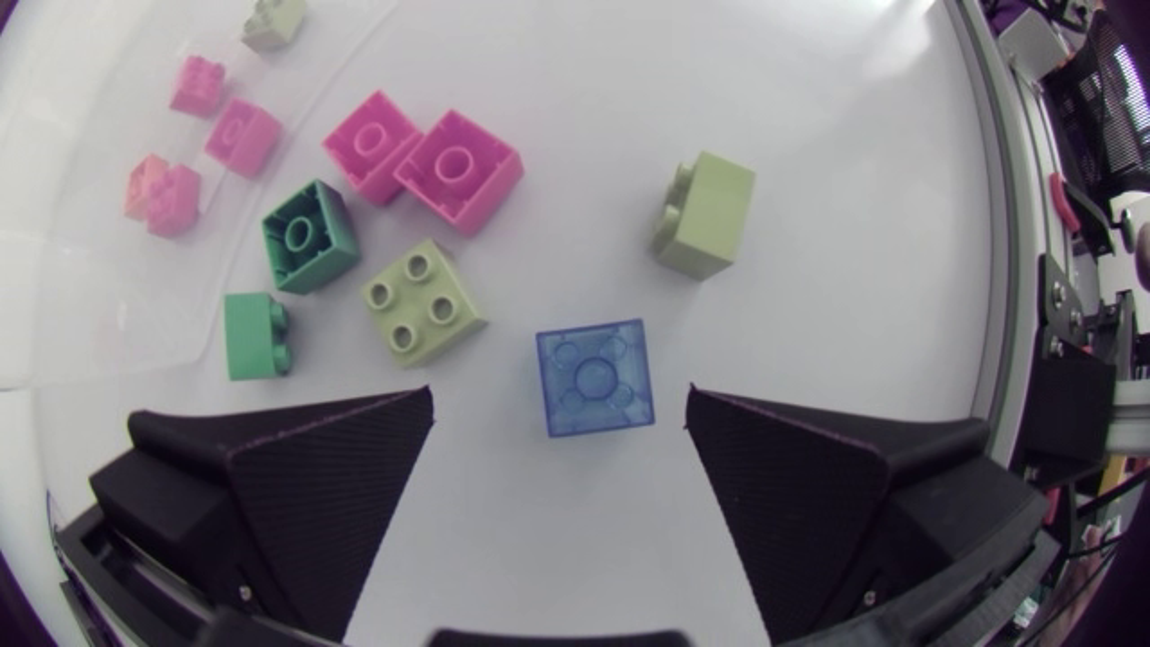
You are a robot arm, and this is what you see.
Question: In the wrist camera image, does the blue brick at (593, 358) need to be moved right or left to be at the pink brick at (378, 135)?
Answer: left

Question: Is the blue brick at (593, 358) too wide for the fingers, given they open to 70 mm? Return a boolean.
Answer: false

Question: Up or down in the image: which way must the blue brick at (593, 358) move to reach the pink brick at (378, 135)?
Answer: up

